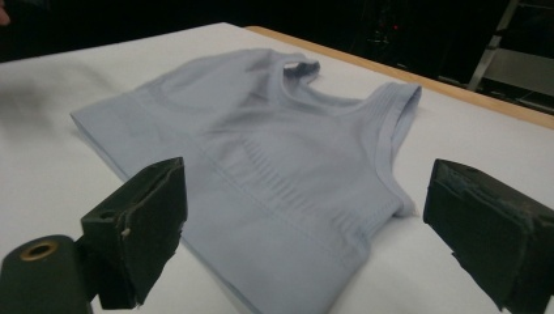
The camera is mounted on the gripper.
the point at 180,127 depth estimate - 27.9 centimetres
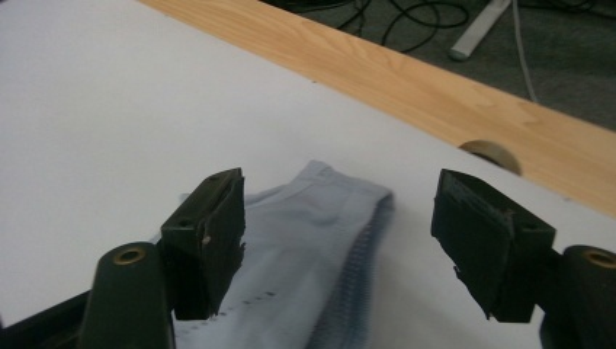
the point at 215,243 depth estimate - 7.5 centimetres
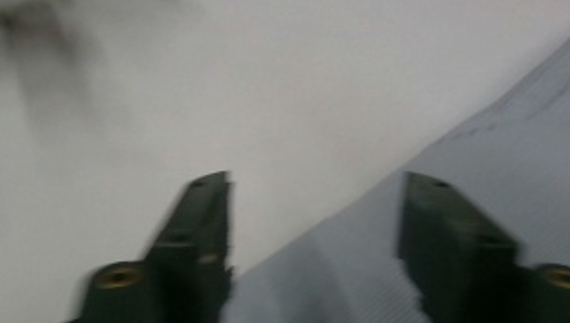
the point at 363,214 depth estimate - 17.7 centimetres
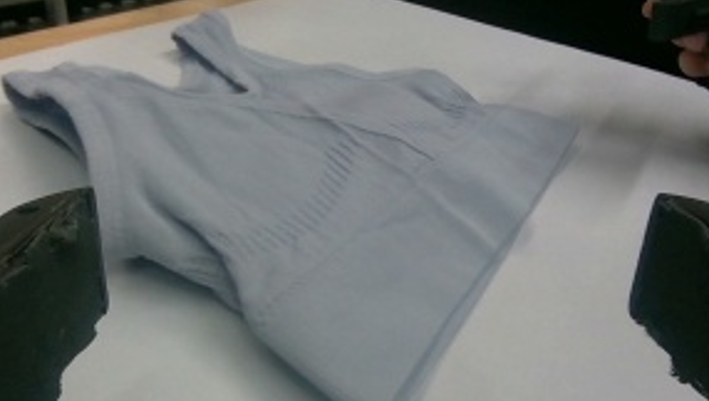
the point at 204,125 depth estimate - 27.7 centimetres
